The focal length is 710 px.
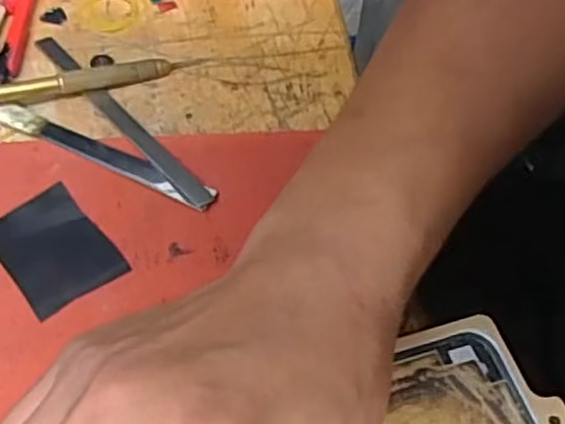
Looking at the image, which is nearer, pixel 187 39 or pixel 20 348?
pixel 20 348

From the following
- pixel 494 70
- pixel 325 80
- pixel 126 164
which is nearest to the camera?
pixel 494 70

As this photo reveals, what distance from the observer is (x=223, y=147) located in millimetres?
305

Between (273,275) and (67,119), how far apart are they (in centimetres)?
15.4

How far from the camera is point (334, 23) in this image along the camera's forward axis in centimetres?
35.5

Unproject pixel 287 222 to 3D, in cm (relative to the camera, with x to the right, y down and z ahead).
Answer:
(0.1, 0.4, 23.2)

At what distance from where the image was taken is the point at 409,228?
0.226 m

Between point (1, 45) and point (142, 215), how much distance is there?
12.3 cm

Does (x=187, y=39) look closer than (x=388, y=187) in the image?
No

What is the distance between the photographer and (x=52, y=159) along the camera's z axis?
29.5 centimetres

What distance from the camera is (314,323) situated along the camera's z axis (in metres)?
0.195

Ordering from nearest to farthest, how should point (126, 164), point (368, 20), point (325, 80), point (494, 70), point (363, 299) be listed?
point (363, 299) < point (494, 70) < point (126, 164) < point (325, 80) < point (368, 20)

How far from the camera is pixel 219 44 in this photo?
345 mm

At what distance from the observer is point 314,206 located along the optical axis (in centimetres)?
23.2

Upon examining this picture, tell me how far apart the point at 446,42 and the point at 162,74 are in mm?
133

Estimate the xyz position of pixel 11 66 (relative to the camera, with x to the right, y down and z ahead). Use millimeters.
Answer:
(-123, -65, 321)

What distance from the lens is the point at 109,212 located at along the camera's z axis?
0.927 feet

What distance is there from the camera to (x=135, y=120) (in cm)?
31.8

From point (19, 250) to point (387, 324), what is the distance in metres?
0.149

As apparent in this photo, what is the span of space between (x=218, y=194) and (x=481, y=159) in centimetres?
10.2

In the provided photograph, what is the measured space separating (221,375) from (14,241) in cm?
14.0

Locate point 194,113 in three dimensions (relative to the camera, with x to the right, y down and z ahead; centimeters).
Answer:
(-4.0, -4.4, 32.1)

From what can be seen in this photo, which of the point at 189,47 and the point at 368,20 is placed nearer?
the point at 189,47
